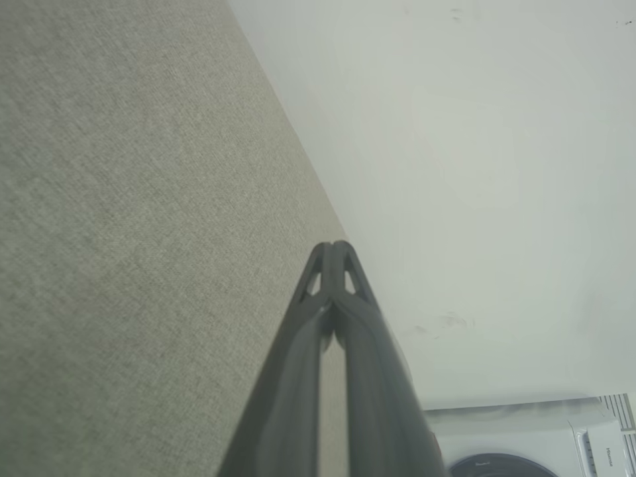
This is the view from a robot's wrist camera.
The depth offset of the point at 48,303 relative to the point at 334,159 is -51.4 centimetres.
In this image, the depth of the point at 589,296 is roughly 74.3 centimetres.
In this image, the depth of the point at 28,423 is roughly 12.0 centimetres.
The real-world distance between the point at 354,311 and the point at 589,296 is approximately 95.8 centimetres.
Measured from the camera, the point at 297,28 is 51.7 centimetres away.
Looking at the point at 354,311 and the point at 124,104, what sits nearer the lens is the point at 354,311.
